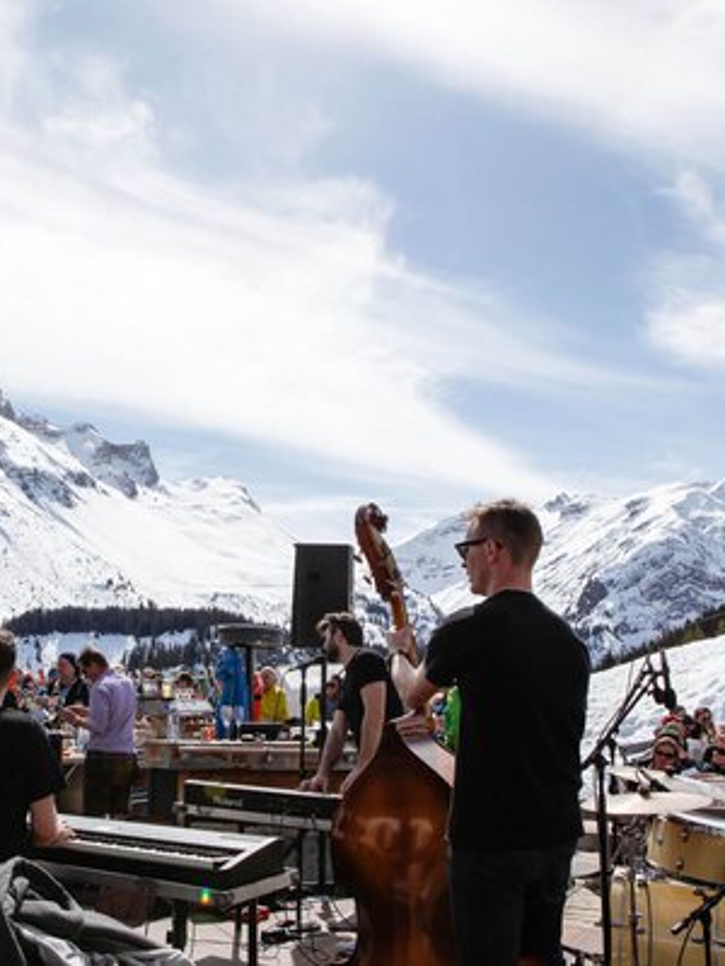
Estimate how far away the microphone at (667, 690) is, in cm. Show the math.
Edge pixels: (659, 652), (673, 711)
Actual size parallel to the image plane ≈ 29.4 cm
Size in the image = √((673 − 659)² + (711 − 652)²) = 61 px
Focal length ≈ 1140 px
Distance = focal length × actual size / size in the image = 1140 × 29.4 / 61 = 549.4 cm
